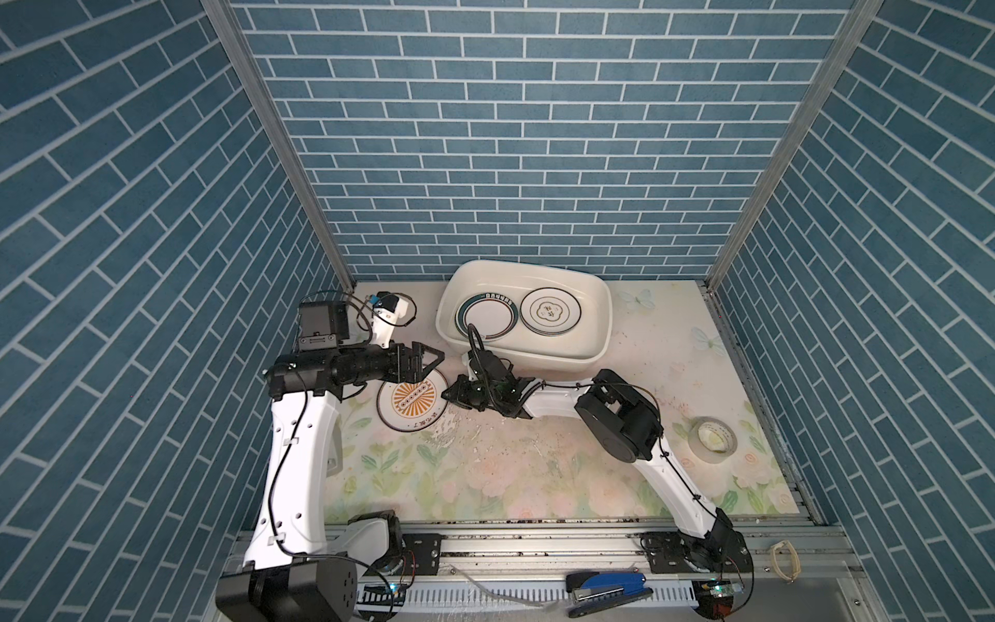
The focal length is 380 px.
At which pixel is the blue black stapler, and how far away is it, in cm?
(594, 592), 69.2 cm
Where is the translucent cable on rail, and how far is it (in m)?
(549, 607), 0.697 m
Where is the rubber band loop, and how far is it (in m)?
(779, 543), 0.745 m
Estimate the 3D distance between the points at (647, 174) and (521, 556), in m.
0.937
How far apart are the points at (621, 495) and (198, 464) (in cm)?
81.1
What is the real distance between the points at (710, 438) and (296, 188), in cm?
120.3
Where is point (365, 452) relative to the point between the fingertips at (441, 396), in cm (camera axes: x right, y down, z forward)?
-16.4, 11.6, -7.3
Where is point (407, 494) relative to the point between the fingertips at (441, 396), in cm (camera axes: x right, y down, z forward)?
-4.8, 18.6, -13.2
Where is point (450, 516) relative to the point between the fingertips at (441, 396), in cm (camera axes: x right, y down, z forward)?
4.8, 22.0, -15.7
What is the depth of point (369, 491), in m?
0.836
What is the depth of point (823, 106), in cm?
83.5
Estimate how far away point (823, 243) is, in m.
0.823
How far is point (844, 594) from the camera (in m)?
0.722
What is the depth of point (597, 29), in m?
0.744
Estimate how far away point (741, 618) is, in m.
0.691
